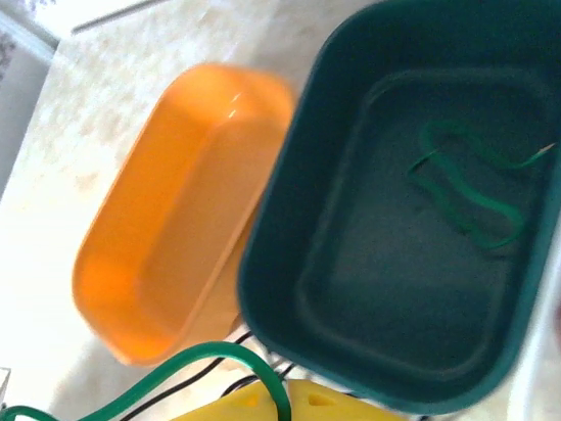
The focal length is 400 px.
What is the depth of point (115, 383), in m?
0.387
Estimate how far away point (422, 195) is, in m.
0.281
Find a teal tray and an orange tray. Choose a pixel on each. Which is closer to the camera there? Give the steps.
Teal tray: pixel (270, 255), depth ≈ 27.8 cm
Orange tray: pixel (176, 225), depth ≈ 40.1 cm
Depths: 27.8 < 40.1
Answer: teal tray
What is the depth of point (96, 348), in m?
0.415
